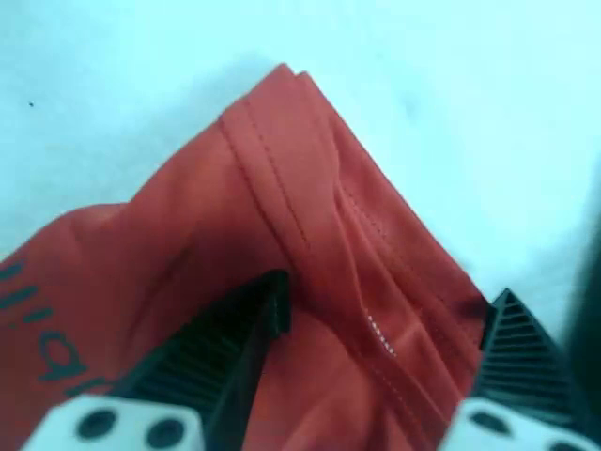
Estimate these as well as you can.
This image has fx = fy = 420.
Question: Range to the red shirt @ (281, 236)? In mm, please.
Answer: 115 mm

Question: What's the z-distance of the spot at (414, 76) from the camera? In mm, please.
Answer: 102 mm

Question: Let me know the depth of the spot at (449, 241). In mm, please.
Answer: 119 mm

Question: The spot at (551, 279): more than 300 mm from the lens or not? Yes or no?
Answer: no

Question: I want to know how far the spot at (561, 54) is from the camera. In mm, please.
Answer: 98 mm

